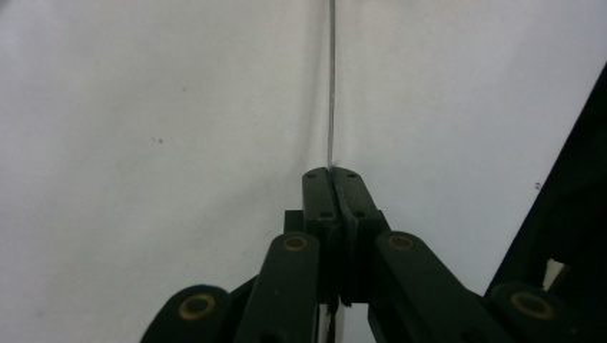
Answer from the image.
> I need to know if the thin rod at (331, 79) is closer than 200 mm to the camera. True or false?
true
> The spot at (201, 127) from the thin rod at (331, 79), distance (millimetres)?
about 55 mm
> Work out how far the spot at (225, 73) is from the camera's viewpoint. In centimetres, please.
about 12.2 cm
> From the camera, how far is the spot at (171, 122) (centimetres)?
about 11.8 cm
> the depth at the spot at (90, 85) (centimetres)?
about 11.6 cm
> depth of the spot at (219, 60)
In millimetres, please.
about 122 mm
